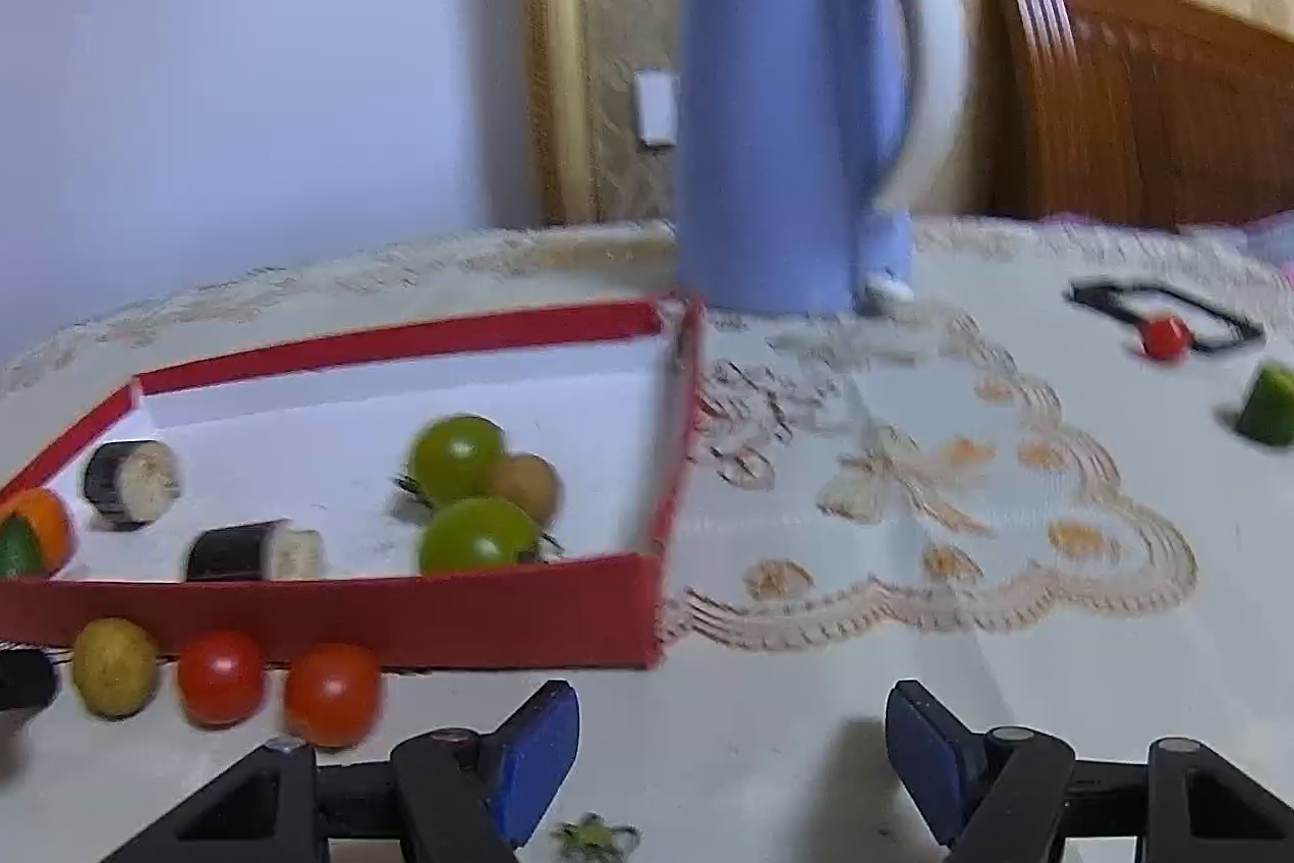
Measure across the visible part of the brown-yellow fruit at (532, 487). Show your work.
True size ≈ 2.3 cm
Edge pixels: (496, 465), (559, 503)
Size in pixels = √((559 - 496)² + (503 - 465)²) = 74 px
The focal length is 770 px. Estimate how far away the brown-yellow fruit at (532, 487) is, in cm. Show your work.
Depth = focal length × true size / size in pixels = 770 × 2.3 / 74 = 23.9 cm
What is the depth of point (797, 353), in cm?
36.3
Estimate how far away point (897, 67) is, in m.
0.360
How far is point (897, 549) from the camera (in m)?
0.226
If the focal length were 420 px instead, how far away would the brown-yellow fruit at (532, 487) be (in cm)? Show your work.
Depth = focal length × true size / size in pixels = 420 × 2.3 / 74 = 13.1 cm
